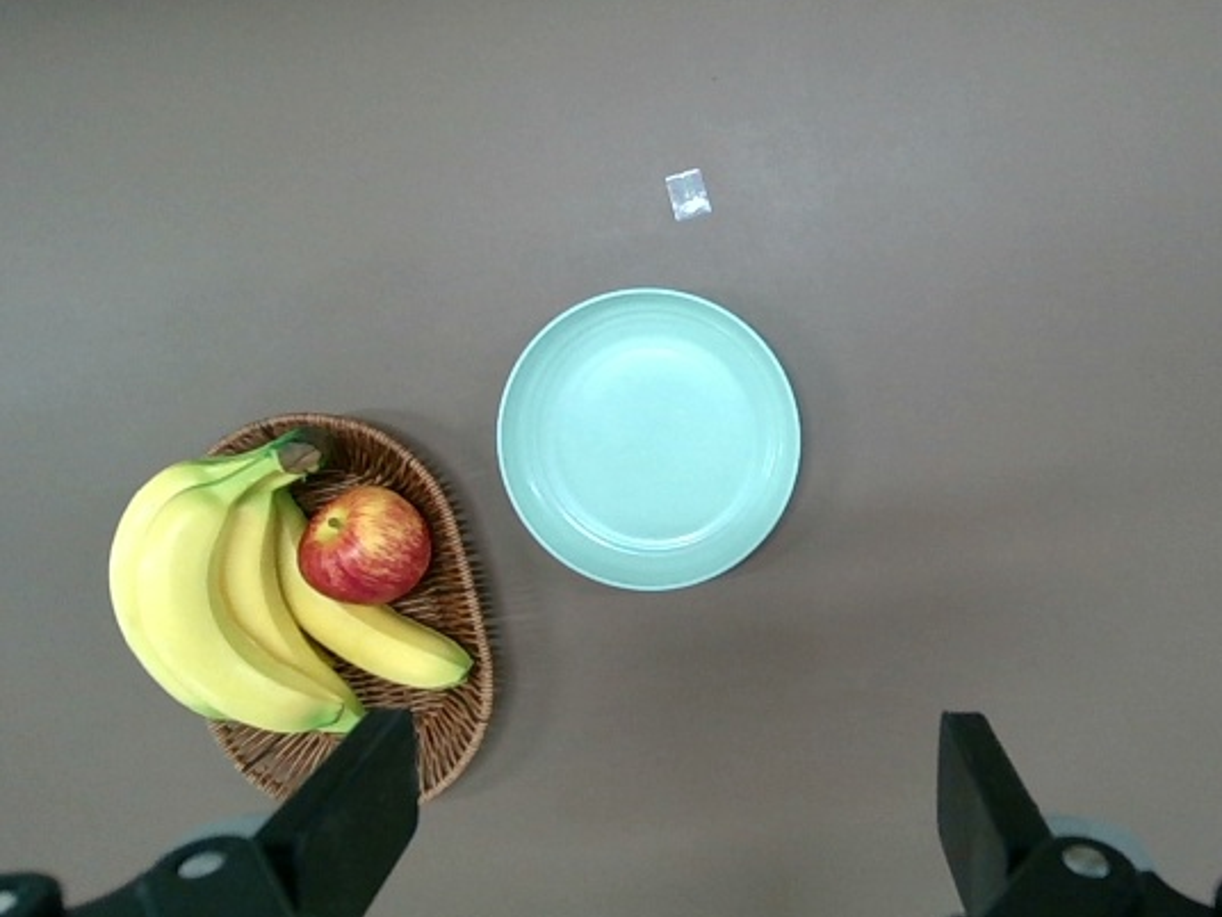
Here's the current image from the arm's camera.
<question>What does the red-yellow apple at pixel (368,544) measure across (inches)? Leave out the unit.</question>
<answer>3.0</answer>
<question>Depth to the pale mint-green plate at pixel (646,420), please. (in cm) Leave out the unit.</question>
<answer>59.3</answer>
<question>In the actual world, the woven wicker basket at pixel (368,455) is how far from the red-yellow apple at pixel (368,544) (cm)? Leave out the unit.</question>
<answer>6.8</answer>
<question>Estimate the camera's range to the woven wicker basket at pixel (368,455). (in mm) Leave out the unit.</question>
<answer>587</answer>
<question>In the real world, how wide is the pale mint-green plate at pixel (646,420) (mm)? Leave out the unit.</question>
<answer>197</answer>
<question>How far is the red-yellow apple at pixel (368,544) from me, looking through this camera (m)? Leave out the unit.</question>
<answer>0.547</answer>
